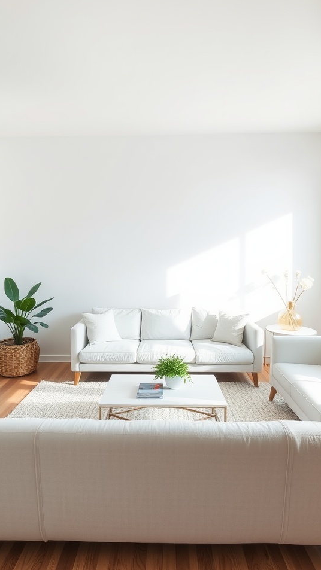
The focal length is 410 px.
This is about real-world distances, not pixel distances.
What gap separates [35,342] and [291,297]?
325cm

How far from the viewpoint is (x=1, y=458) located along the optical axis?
173 cm

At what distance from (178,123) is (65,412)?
3329 millimetres

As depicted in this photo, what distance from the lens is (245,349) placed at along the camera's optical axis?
4.49 meters

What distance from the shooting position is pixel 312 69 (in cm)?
332

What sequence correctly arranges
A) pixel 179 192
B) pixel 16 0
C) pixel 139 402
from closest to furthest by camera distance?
1. pixel 16 0
2. pixel 139 402
3. pixel 179 192

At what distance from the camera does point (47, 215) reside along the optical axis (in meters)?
5.32

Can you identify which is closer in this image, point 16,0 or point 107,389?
point 16,0

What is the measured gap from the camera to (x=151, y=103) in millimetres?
4064

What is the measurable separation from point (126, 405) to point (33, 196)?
3.31 metres

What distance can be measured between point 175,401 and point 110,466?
4.76 ft

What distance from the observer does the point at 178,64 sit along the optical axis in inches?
126

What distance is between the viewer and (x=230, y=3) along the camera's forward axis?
241 cm

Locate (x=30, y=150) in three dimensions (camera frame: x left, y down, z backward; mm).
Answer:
(1658, -1715, -5261)

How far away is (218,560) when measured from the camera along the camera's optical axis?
6.13ft

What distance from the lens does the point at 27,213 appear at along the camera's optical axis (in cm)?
533

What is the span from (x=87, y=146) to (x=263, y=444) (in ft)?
14.7

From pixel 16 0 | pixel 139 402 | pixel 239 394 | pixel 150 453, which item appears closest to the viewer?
pixel 150 453

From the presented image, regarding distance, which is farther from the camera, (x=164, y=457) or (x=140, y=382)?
(x=140, y=382)

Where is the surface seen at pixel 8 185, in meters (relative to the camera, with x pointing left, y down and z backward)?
(1.95, -1.28, -5.30)

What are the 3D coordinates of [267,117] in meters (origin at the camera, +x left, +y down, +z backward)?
(-1.17, -1.83, -4.51)

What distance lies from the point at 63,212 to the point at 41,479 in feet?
13.2
